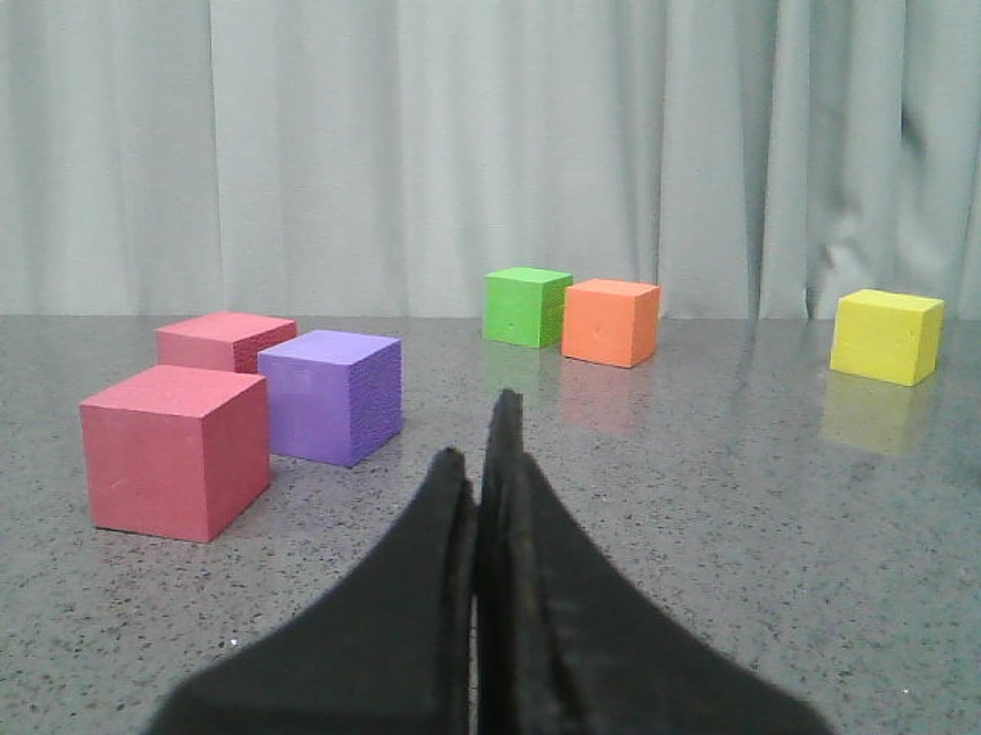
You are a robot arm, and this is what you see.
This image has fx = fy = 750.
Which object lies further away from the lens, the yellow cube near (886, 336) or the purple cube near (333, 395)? yellow cube
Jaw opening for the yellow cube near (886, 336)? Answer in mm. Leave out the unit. 83
